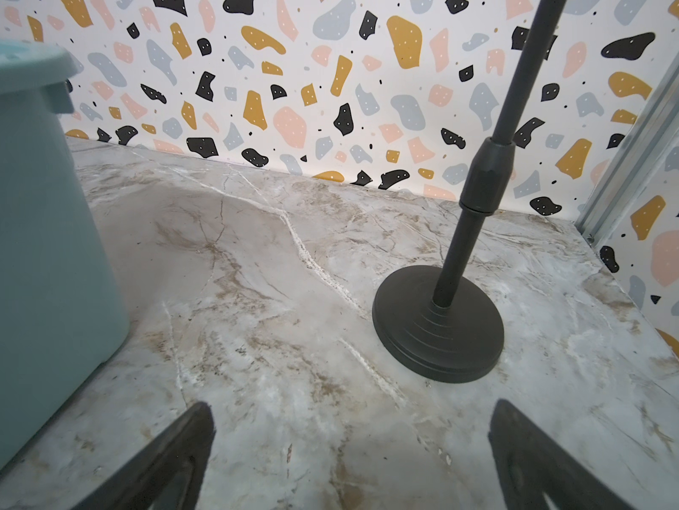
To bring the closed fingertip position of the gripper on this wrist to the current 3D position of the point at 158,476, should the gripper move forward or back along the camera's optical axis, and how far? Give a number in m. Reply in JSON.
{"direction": "back", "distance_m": 0.024}

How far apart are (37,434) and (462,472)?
255mm

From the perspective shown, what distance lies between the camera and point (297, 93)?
44.1cm

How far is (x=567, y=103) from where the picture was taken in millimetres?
367

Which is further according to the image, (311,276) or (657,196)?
(657,196)

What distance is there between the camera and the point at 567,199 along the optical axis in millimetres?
431

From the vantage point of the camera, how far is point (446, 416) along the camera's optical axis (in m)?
0.194

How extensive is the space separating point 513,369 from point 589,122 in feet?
1.170

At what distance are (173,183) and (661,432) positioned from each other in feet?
1.838

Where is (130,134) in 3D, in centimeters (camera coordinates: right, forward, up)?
(-38.3, 54.4, 20.7)

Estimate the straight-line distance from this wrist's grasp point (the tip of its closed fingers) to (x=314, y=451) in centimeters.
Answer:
10.4

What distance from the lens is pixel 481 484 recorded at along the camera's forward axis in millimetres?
166

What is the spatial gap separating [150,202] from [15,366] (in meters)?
0.263

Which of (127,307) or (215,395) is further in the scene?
(127,307)

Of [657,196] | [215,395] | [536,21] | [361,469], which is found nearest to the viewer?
[536,21]

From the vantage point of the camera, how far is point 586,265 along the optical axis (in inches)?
12.97

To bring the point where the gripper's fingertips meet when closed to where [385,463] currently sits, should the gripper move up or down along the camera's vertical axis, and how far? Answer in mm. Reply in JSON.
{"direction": "down", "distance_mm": 68}

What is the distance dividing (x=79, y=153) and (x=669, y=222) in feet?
2.745

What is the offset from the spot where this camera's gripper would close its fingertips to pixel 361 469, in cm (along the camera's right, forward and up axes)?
(0.9, 7.4, -6.9)

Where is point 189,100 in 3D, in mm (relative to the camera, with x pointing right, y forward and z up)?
(-249, 487, 240)

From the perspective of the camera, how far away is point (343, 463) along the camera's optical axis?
17.2 centimetres

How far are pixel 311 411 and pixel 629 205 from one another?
49.4cm

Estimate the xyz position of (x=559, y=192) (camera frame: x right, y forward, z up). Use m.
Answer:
(0.343, 0.427, 0.091)

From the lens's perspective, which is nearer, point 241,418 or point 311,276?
point 241,418

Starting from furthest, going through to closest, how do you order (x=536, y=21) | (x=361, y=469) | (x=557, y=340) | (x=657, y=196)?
(x=657, y=196) > (x=557, y=340) > (x=361, y=469) > (x=536, y=21)

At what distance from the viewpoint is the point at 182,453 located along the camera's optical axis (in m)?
0.081

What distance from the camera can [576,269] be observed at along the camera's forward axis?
323 mm
